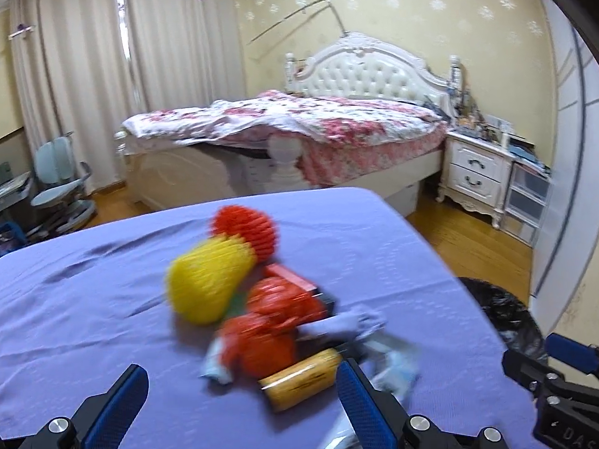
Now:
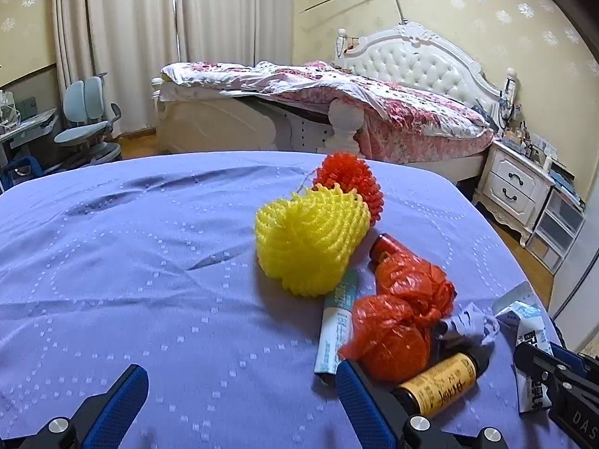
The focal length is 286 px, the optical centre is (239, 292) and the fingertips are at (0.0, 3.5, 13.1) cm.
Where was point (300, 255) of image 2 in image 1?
[189, 296]
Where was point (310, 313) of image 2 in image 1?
[206, 336]
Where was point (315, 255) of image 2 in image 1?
[196, 294]
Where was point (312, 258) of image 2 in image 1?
[195, 297]
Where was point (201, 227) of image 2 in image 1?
[138, 282]
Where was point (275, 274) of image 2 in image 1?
[180, 311]
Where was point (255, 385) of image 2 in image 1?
[165, 391]
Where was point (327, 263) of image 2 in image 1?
[204, 299]
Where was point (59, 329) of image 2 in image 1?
[44, 368]
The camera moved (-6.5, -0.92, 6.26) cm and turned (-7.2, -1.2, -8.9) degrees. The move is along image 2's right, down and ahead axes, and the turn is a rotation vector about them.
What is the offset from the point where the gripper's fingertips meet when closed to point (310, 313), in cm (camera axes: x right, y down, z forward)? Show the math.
Match in image 1: (206, 336)
Lens distortion: small
Without the rotation = (206, 336) rotated by (7.2, 1.2, 8.9) degrees = (209, 295)
Shift in x = 209 - 310 = -101 px
Pixels from centre = 209 - 239 = -30 px
Depth = (focal length · move right - pixels from centre · move ahead) / shift = (286 · (-6.5) - (-30) · 6.26) / (-101) = (-1859 - (-187.8)) / (-101) = -1671.2 / (-101) = 16.5 cm
Right of the camera = (x - centre x) · depth / focal length = (310 - 239) · 16.5 / 286 = 4.1 cm
Down from the camera = (y - centre y) · depth / focal length = (313 - 292) · 16.5 / 286 = 1.2 cm
Offset = (right, down, depth) - fingertips = (4.1, 1.2, 16.5) - (0.0, 3.5, 13.1) = (4.1, -2.3, 3.4) cm
Between the fingers? no
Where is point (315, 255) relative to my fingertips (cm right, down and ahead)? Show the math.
Match in image 1: (196, 294)
Lens distortion: small
Without the rotation = (196, 294) rotated by (7.2, 1.2, 8.9) degrees = (205, 252)
Shift in x = 205 - 315 = -110 px
Pixels from centre = 205 - 239 = -34 px
Depth = (focal length · move right - pixels from centre · move ahead) / shift = (286 · (-6.5) - (-34) · 6.26) / (-110) = (-1859 - (-212.84)) / (-110) = -1646.16 / (-110) = 15.0 cm
Right of the camera = (x - centre x) · depth / focal length = (315 - 239) · 15.0 / 286 = 4.0 cm
Down from the camera = (y - centre y) · depth / focal length = (255 - 292) · 15.0 / 286 = -1.9 cm
Offset = (right, down, depth) - fingertips = (4.0, -1.9, 15.0) - (0.0, 3.5, 13.1) = (4.0, -5.4, 1.9) cm
Between the fingers? no
